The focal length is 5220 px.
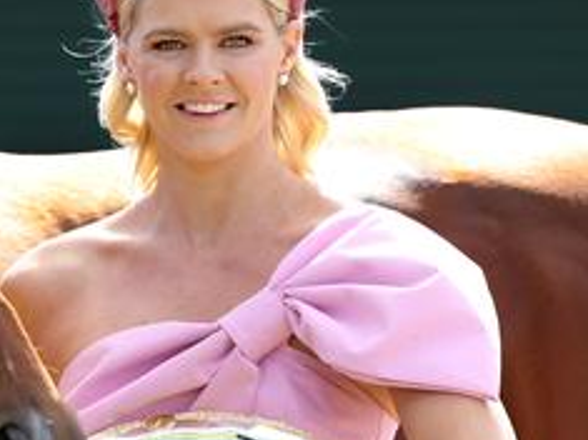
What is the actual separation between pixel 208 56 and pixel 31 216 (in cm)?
236

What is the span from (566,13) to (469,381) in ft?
32.8

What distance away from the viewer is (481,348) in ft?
17.5

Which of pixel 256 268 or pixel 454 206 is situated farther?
pixel 454 206

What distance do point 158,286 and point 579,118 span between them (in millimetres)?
9571

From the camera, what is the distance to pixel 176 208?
5.79m

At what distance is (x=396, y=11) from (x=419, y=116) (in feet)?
21.4

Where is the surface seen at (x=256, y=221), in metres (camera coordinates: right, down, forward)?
(-0.04, 0.00, 5.71)

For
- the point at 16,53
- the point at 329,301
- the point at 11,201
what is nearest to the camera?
the point at 329,301

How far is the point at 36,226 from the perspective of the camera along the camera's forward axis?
778 cm

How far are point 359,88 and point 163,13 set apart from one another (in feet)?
31.4

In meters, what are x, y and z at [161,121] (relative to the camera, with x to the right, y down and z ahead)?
(-0.14, -0.11, 5.62)

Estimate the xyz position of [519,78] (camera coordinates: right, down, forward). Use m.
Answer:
(0.66, -0.41, 15.22)

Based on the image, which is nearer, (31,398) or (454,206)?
(31,398)

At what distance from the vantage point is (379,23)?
15.2 metres

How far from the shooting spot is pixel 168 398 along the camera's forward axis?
5.54 meters

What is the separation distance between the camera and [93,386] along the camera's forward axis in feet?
18.5

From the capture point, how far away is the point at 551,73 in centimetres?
1523

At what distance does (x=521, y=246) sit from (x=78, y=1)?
7061 mm

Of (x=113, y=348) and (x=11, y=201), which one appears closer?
(x=113, y=348)

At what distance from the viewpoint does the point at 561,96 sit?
15.2 metres

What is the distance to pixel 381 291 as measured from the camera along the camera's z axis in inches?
210

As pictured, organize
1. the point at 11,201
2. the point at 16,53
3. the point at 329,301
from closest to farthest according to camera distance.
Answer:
the point at 329,301
the point at 11,201
the point at 16,53
